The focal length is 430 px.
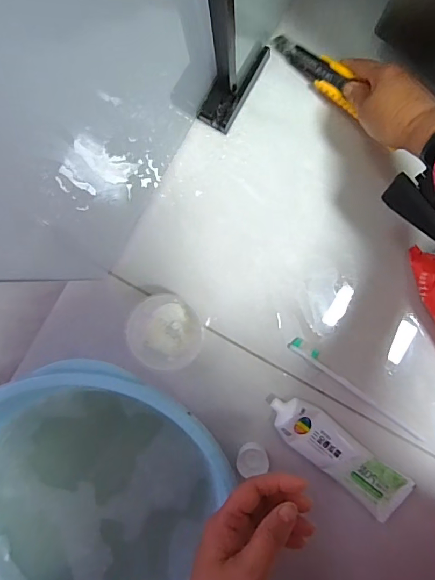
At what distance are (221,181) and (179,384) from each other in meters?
0.227

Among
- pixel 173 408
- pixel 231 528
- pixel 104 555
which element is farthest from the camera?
pixel 104 555

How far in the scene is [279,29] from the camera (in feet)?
1.516

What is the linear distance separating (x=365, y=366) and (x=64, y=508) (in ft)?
1.155

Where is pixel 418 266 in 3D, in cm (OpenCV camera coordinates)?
(21.9, -2.6, 45.1)

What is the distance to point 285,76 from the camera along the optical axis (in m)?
0.466

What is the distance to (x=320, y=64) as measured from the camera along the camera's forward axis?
447 millimetres

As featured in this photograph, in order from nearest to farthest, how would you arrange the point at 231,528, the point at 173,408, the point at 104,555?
the point at 231,528, the point at 173,408, the point at 104,555

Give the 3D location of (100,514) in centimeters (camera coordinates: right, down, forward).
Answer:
(-11.9, 23.2, 46.4)

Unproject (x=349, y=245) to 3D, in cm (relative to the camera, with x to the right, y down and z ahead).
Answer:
(15.0, -5.1, 47.6)

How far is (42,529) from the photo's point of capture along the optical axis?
468 mm

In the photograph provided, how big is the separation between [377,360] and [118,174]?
1.172ft

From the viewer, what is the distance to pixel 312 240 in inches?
18.79

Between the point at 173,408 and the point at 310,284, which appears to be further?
the point at 310,284

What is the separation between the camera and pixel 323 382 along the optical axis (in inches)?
18.76

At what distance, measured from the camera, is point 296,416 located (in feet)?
1.481

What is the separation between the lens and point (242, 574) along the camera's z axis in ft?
0.940

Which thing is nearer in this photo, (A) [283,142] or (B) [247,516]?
(B) [247,516]

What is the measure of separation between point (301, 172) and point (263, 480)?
0.315 m

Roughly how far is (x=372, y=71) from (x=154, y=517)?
49.5 cm

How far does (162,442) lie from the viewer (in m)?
0.453

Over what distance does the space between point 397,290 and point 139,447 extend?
1.070 feet

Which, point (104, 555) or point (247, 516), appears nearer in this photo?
point (247, 516)
